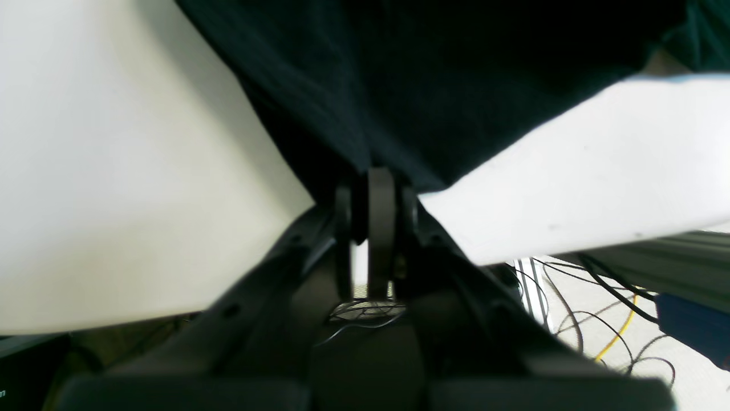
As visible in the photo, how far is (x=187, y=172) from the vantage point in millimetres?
149

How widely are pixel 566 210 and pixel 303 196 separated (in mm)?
113

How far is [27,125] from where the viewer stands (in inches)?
6.40

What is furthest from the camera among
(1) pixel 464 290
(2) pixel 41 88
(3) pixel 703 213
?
(2) pixel 41 88

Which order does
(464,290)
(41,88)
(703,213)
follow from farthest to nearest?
(41,88) → (703,213) → (464,290)

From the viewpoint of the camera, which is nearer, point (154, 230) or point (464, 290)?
point (464, 290)

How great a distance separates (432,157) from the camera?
131 millimetres

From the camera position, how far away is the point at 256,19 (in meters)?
0.128

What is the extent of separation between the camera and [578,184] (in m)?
0.128

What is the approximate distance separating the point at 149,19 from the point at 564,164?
209mm

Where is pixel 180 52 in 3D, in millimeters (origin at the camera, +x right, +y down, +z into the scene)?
(-94, -77, 151)

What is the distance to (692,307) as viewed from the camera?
0.314m

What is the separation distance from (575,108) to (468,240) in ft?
0.234

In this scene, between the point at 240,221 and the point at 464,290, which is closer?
the point at 464,290

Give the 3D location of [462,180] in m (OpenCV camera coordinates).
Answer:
(0.039, -0.012, 0.133)

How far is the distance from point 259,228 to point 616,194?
0.508ft

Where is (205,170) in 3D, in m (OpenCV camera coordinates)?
(-0.080, -0.018, 0.148)

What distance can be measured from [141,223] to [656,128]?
23.7cm

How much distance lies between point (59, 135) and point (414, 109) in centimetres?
18.4

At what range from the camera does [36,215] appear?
0.529ft

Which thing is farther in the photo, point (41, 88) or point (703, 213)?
point (41, 88)

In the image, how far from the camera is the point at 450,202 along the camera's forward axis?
134 millimetres

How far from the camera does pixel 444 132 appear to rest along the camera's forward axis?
13.0cm
